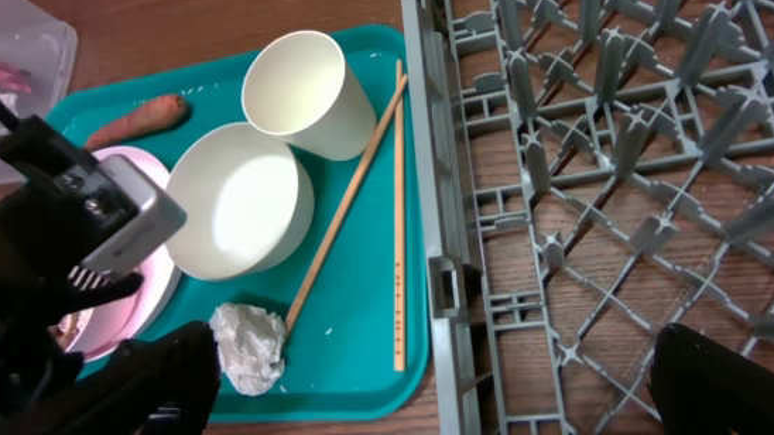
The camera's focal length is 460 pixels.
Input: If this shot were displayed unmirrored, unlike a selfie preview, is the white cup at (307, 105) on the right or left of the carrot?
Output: Right
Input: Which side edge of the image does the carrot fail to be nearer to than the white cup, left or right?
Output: Right
